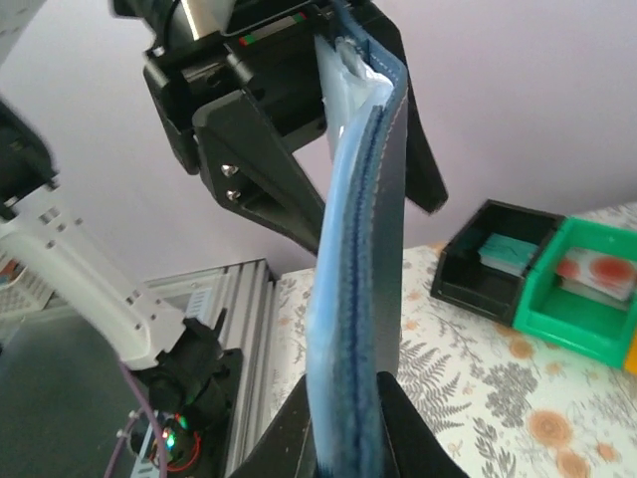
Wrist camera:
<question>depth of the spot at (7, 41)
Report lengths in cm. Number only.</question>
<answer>29.0</answer>
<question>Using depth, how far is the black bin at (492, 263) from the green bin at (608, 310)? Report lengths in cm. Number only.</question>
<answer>16.4</answer>
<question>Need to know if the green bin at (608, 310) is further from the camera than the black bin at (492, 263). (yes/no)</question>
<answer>no</answer>
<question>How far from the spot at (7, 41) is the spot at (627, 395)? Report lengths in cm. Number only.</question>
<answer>63.3</answer>
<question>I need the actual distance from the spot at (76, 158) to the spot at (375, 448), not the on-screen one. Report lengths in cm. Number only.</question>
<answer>75.0</answer>
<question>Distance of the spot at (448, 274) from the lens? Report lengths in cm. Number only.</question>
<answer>60.2</answer>
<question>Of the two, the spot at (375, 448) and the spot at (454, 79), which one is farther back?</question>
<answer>spot at (454, 79)</answer>
